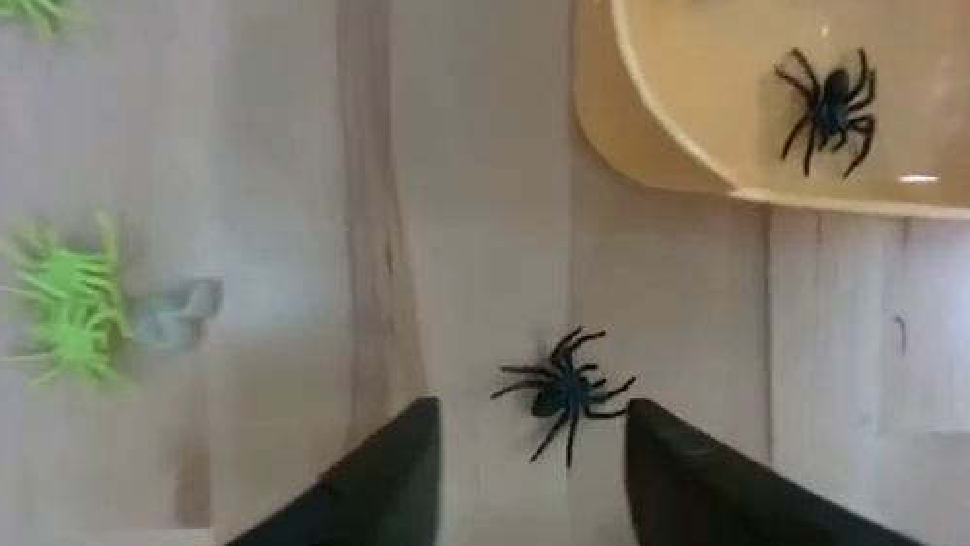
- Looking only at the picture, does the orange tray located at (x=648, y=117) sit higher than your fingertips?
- yes
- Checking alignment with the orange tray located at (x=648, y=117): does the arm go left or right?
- right
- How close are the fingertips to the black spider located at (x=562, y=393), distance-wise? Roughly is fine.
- 0.05 m
